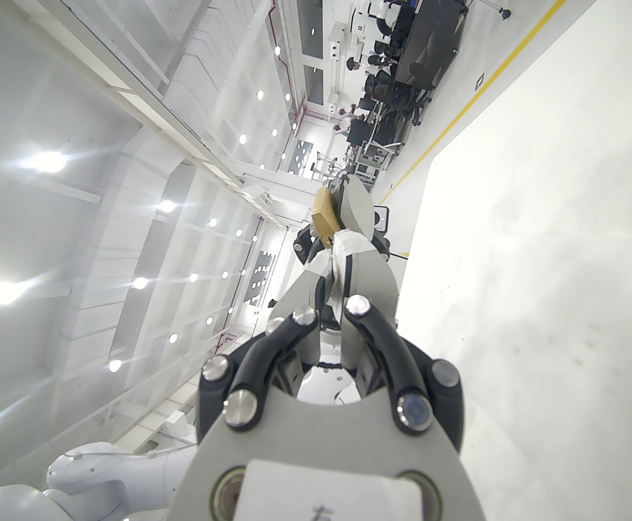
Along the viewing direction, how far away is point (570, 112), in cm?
I'd estimate 25.3 cm.
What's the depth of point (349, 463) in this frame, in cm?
Approximately 5.8 cm.
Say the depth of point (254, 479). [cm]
Point (254, 479) sits about 5.4 cm away.
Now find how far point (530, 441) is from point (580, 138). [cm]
The distance is about 30.2 cm.
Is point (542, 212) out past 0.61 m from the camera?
Nope
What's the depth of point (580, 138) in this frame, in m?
Looks like 0.234 m.
